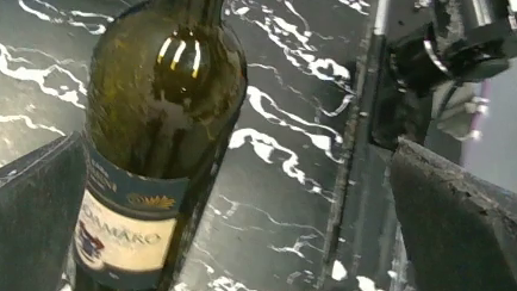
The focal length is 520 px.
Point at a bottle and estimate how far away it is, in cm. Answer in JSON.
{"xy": [166, 88], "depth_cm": 20.2}
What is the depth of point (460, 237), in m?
0.103
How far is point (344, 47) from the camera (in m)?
0.587
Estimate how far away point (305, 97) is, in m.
0.533
